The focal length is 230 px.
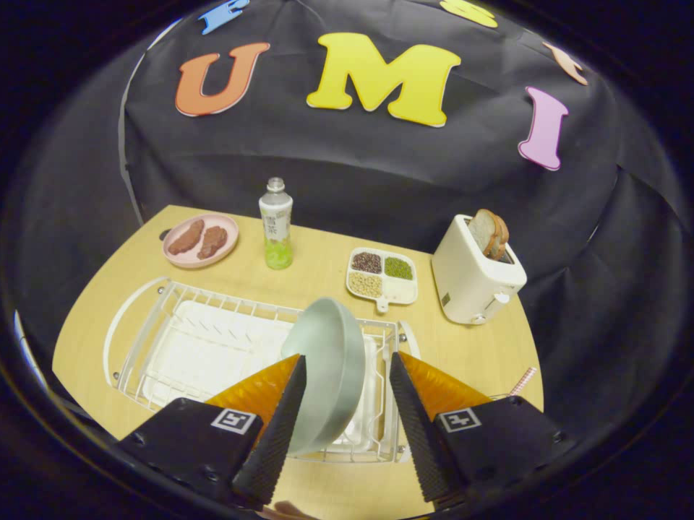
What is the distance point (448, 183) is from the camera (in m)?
0.55

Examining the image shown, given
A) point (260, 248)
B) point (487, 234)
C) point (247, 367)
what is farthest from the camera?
point (260, 248)

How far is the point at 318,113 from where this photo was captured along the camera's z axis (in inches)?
18.01

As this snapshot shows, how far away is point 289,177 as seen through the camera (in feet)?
1.92

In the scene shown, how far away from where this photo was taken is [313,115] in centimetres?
46.1

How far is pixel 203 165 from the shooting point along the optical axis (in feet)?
1.80

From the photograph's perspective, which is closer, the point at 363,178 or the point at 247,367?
the point at 247,367

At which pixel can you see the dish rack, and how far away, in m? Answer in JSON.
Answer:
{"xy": [170, 318], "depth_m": 0.323}

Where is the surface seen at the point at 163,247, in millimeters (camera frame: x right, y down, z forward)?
(-455, -40, 444)

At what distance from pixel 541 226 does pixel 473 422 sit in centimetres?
81.2

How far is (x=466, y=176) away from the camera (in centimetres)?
52.2

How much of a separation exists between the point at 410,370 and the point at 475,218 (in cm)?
42.9

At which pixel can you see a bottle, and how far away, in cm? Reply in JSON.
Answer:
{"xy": [276, 224], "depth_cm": 41.7}

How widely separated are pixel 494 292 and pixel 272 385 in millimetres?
387

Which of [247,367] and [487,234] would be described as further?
[487,234]

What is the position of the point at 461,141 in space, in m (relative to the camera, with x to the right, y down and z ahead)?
(0.286, -0.347, 0.460)

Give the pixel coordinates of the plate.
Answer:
(325, 372)

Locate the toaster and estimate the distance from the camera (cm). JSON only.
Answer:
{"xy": [475, 279], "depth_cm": 36.3}

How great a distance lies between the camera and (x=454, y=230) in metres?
0.46

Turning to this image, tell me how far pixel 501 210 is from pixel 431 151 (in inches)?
11.60

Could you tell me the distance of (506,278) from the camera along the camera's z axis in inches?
12.90
